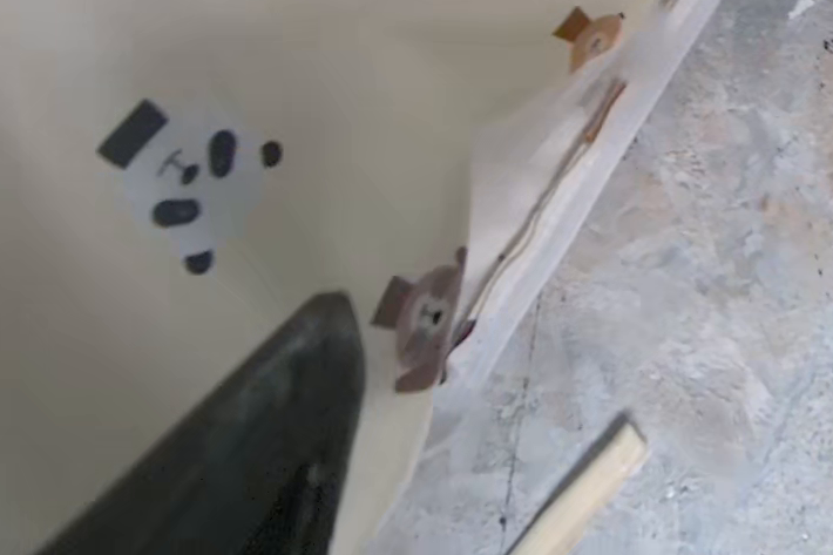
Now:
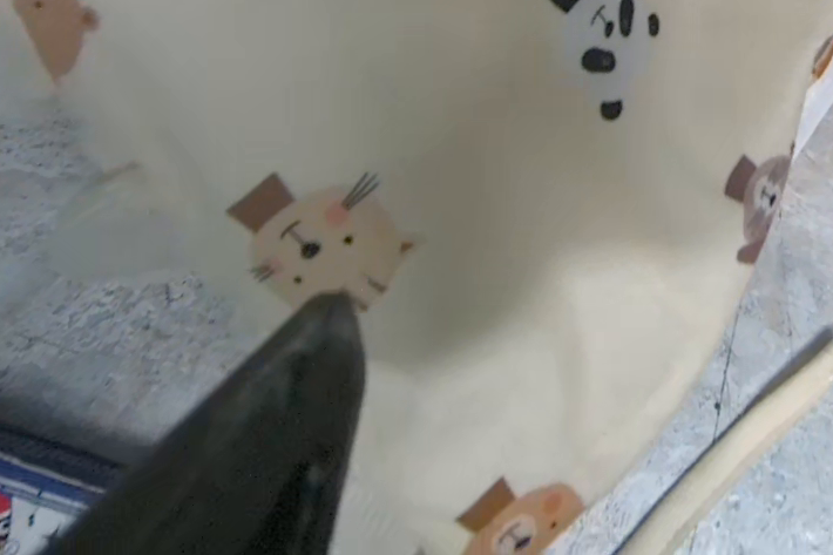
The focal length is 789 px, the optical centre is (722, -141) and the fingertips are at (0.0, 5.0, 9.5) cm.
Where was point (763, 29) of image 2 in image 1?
[415, 133]
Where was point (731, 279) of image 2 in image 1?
[396, 413]
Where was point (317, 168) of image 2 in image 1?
out of view
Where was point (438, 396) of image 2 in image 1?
out of view
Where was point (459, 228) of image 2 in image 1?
out of view
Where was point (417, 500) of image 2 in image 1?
out of view
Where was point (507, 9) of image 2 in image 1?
[46, 180]
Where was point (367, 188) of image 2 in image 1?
out of view
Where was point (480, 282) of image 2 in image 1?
[32, 490]
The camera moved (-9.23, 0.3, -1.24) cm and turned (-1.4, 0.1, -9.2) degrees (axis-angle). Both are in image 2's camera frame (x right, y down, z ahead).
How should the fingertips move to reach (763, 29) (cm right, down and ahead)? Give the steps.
In image 1: (415, 133)
Lens distortion: small
Without the rotation = (415, 133) rotated by (1.4, -0.1, 9.2) degrees = (378, 60)
Shift in x = 378 − 763 = -385 px
Pixels from centre = 378 − 722 = -344 px
Depth = (focal length × move right − pixels from centre × move ahead) ÷ shift = (789 × (-9.23) − (-344) × (-1.24)) ÷ (-385) = (-7282.47 − 426.56) ÷ (-385) = -7709.03 ÷ (-385) = 20.0 cm
Right of the camera ≈ 1.0 cm
Down from the camera ≈ 4.0 cm
Offset = (right, down, depth) − fingertips = (1.0, 4.0, 20.0) − (0.0, 5.0, 9.5) = (1.0, -1.0, 10.5) cm
Is that point where the fingertips would close? no
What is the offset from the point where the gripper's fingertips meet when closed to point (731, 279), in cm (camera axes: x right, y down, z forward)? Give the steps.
In image 1: (396, 413)
Lens distortion: small
Without the rotation = (396, 413) rotated by (1.4, -0.1, 9.2) degrees = (318, 327)
Shift in x = 318 − 731 = -413 px
Pixels from centre = 318 − 722 = -404 px
Depth = (focal length × move right − pixels from centre × move ahead) ÷ shift = (789 × (-9.23) − (-404) × (-1.24)) ÷ (-413) = (-7282.47 − 500.96) ÷ (-413) = -7783.43 ÷ (-413) = 18.8 cm
Right of the camera ≈ 0.2 cm
Down from the camera ≈ 9.4 cm
Offset = (right, down, depth) − fingertips = (0.2, 9.4, 18.8) − (0.0, 5.0, 9.5) = (0.2, 4.4, 9.3) cm
Is that point where the fingertips would close? no
